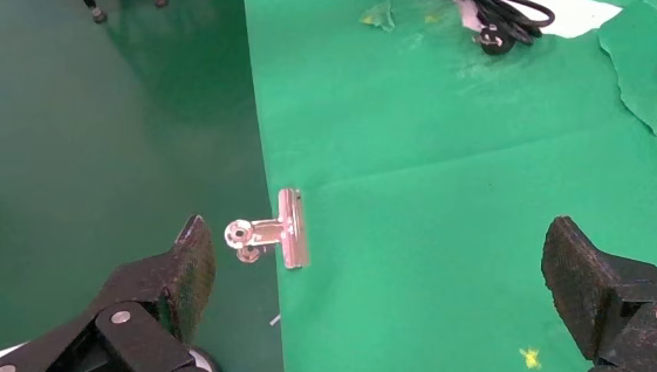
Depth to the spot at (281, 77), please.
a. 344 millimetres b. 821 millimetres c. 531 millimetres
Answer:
c
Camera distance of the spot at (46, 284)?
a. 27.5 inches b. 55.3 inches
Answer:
b
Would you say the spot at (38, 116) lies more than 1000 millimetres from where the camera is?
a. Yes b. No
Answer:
a
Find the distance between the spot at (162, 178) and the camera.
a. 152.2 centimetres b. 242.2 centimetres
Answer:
a
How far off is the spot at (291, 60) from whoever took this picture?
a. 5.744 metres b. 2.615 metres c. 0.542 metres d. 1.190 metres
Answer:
c
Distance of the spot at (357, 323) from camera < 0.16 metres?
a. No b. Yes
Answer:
a
